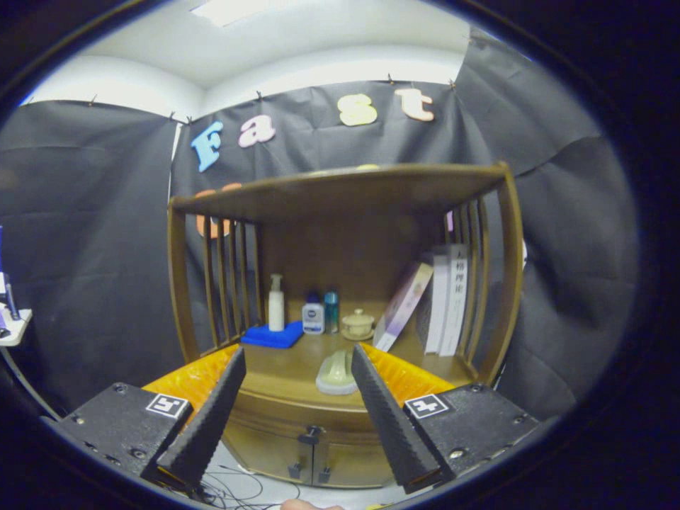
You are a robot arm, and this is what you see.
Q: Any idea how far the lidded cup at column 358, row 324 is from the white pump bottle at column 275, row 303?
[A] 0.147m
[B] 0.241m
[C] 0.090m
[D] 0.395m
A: B
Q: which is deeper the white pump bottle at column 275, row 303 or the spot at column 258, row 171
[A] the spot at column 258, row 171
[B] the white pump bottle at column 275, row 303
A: A
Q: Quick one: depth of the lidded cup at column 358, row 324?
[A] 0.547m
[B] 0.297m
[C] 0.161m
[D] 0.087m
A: A
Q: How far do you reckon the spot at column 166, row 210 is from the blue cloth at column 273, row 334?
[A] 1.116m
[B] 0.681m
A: A
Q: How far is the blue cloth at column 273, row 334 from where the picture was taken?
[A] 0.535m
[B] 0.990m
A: A
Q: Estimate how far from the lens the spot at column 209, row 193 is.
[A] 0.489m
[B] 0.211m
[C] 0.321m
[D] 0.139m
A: C
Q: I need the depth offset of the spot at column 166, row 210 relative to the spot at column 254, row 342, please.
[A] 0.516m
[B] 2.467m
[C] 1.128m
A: A
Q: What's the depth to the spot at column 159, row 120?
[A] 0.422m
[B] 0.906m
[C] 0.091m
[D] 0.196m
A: B
